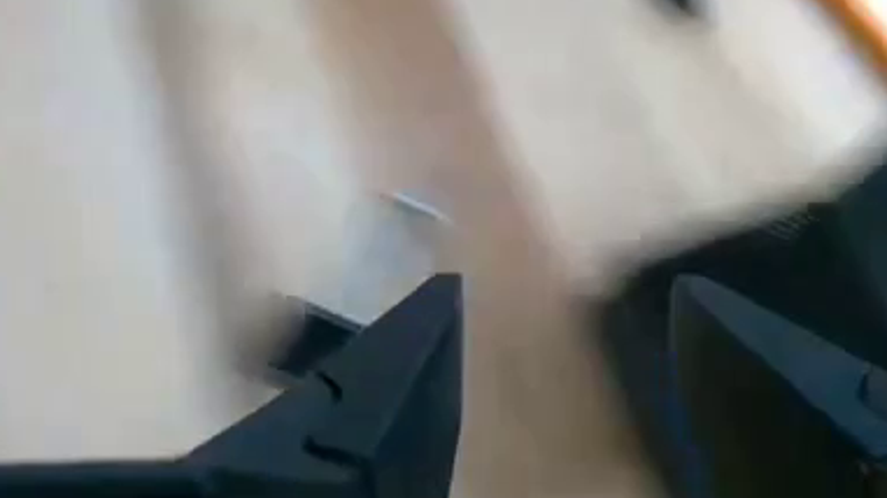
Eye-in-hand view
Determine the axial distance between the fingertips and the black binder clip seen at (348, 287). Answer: Roughly 6.9 cm.
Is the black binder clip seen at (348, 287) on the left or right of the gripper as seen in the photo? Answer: Left.
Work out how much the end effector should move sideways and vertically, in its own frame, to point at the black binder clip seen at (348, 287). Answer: 5.0 cm to the left, then 3.6 cm down.
